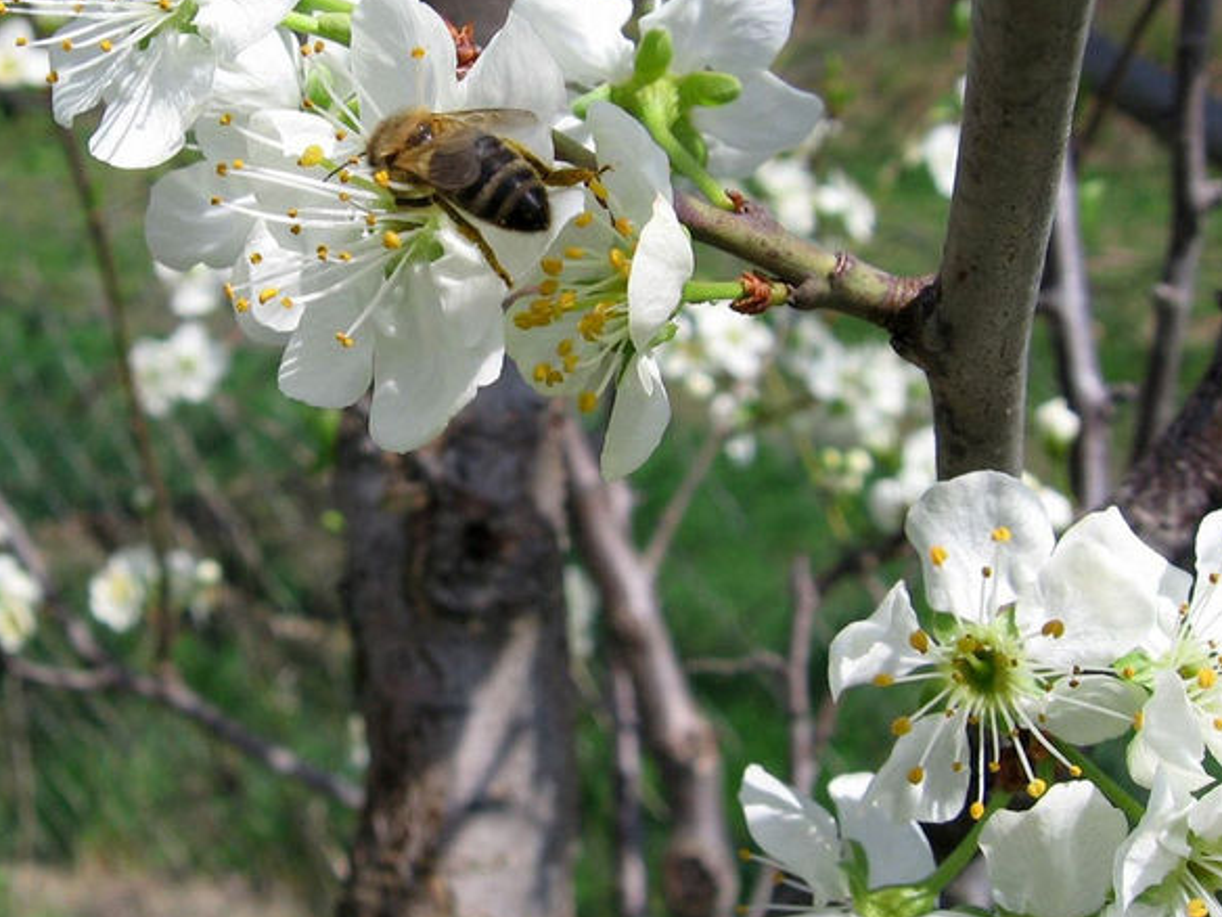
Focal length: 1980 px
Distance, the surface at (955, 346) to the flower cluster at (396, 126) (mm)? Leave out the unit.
36
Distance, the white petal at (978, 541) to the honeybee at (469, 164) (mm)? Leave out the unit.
39
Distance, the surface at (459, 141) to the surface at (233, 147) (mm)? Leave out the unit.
17
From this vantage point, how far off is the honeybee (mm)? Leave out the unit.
115
